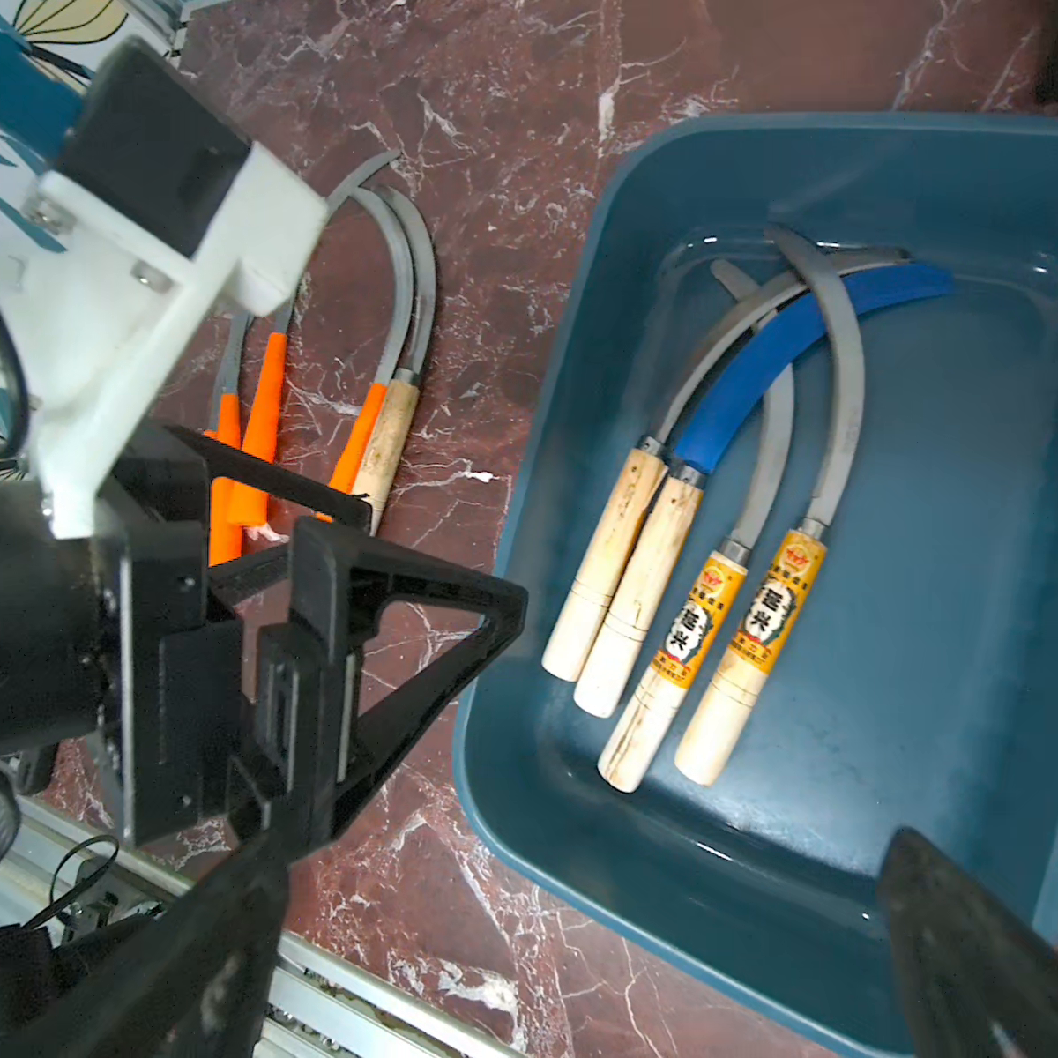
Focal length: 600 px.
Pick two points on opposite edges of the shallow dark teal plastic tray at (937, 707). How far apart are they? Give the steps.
Actual size ~ 35.3 cm
Edge pixels: (718, 987), (936, 116)
Apparent size = sqrt((936 - 718)**2 + (987 - 116)**2) = 898 px
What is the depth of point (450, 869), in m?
0.367
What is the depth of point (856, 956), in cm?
26.4
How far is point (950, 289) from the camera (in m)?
0.307
